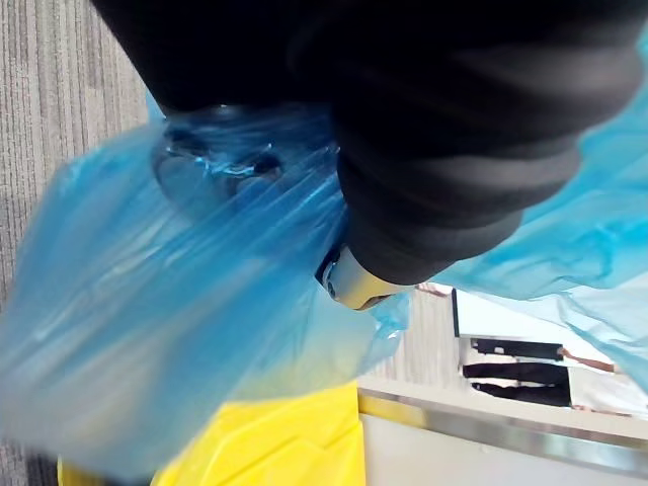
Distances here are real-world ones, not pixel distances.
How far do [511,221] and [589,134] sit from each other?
0.381 ft

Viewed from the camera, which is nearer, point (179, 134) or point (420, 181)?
point (420, 181)

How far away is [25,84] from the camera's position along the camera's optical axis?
48.9 centimetres

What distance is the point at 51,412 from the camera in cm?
15.7

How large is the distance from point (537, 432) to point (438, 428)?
0.403 feet

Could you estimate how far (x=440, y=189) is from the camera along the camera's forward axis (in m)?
0.065

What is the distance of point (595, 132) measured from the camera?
0.142 meters

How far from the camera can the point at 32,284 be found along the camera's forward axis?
14.3 cm

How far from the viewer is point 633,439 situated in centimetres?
32.3

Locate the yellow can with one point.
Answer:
(274, 450)

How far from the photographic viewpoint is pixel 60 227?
13.4 cm

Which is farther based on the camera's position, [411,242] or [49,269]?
[49,269]

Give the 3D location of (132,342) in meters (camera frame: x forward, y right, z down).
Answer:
(0.150, -0.098, 0.044)

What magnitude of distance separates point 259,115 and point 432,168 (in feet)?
0.201

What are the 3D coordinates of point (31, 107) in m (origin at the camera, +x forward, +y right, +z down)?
(0.495, -0.489, -0.236)

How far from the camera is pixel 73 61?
53.8 cm

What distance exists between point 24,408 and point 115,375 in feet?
0.175

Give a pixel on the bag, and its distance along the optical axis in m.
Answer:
[172,303], 0.138 m

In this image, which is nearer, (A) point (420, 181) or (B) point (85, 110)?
(A) point (420, 181)
